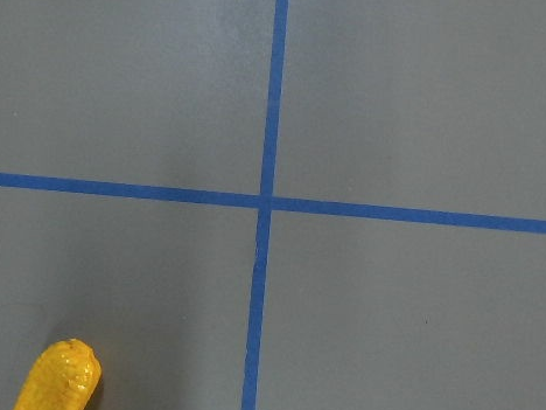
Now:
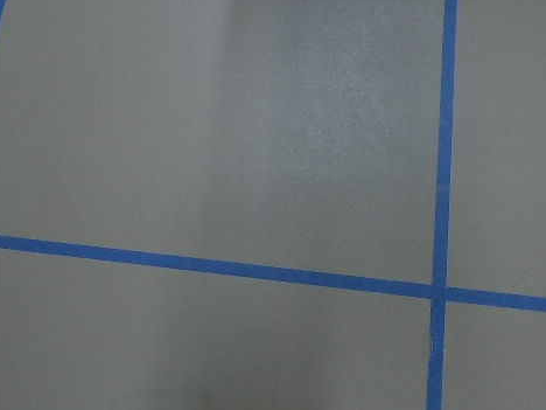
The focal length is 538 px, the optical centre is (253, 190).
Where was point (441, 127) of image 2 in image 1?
[275, 44]
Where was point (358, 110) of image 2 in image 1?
[195, 26]
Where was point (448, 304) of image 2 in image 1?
[273, 212]
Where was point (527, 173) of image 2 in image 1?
[353, 89]
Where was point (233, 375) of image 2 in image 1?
[67, 287]
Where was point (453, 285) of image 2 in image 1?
[278, 195]
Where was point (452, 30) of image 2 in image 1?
out of view
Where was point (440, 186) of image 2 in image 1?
[271, 101]
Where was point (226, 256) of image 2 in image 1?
[61, 173]
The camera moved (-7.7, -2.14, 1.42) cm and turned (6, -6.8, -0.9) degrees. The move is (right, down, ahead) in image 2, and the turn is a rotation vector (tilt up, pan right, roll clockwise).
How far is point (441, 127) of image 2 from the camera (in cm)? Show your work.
Same point in image 1: (275, 44)
Lens distortion: small
With the camera's turn undone = (275, 44) rotated by (-6, 6.8, 0.9) degrees = (340, 103)
Shift in x = 340 - 441 = -101 px
Pixels from centre = 340 - 253 = 87 px
Depth = (focal length × move right - pixels from centre × move ahead) / shift = (538 × (-7.7) - 87 × 1.42) / (-101) = (-4142.6 - 123.54) / (-101) = -4266.14 / (-101) = 42.2 cm
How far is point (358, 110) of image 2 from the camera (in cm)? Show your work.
Same point in image 1: (195, 26)
Lens distortion: small
With the camera's turn undone = (195, 26) rotated by (-6, 6.8, 0.9) degrees = (262, 86)
Shift in x = 262 - 358 = -96 px
Pixels from centre = 262 - 253 = 9 px
Depth = (focal length × move right - pixels from centre × move ahead) / shift = (538 × (-7.7) - 9 × 1.42) / (-96) = (-4142.6 - 12.78) / (-96) = -4155.38 / (-96) = 43.3 cm
